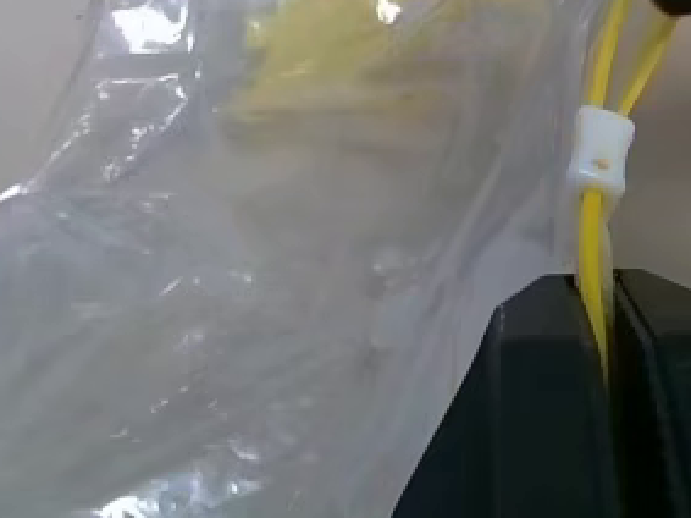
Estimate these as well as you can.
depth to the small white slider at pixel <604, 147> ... 9.8 cm
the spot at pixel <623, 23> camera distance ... 11.5 cm
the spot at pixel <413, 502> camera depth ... 6.9 cm
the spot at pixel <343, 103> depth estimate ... 19.8 cm
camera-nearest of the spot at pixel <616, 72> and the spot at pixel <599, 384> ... the spot at pixel <599, 384>
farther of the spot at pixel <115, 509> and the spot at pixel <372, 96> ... the spot at pixel <372, 96>
